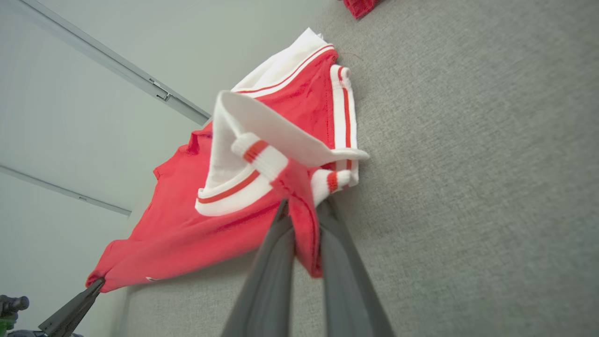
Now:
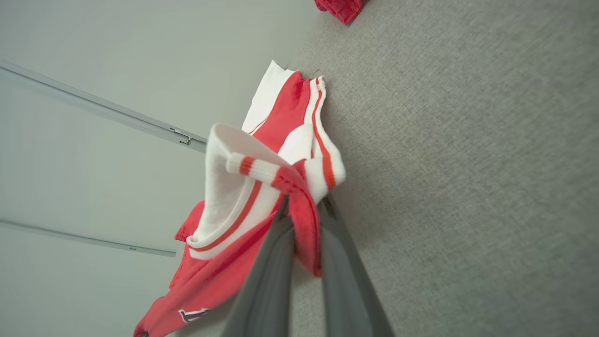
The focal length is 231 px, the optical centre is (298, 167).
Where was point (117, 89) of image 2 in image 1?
[99, 24]
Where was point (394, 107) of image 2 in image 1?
[384, 102]
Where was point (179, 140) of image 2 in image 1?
[157, 94]
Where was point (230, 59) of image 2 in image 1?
[229, 23]
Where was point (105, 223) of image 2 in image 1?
[58, 166]
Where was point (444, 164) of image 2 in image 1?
[415, 156]
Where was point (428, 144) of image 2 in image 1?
[406, 138]
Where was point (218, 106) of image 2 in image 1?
[206, 69]
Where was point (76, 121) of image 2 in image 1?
[46, 48]
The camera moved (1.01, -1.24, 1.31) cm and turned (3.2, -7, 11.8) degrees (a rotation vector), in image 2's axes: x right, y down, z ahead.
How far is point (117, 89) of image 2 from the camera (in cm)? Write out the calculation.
Same point in image 1: (99, 24)
Lens distortion: too large to triangulate
Depth by eye ~ 67.0 cm
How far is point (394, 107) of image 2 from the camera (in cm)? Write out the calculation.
Same point in image 1: (384, 102)
Lens distortion: small
Without the rotation = (384, 102) rotated by (-3.2, 7, -11.8) degrees = (401, 93)
Disparity in y = 93 - 107 = -14 px
Pixels from centre = 93 - 167 = -74 px
Depth = (focal length * move down - pixels from centre * move ahead) / disparity = (231 * (-1.24) - (-74) * 1.31) / (-14) = (-286.44 - (-96.94)) / (-14) = -189.5 / (-14) = 13.5 cm
